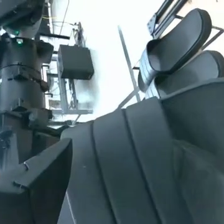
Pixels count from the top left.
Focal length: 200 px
Need depth of point <81, 78> from the camera.
3.81 m
Quick check: how far is point <76, 23> from point <9, 137>?
4.96 m
Point <139, 38> from point <81, 78>, distance?
1.64 m
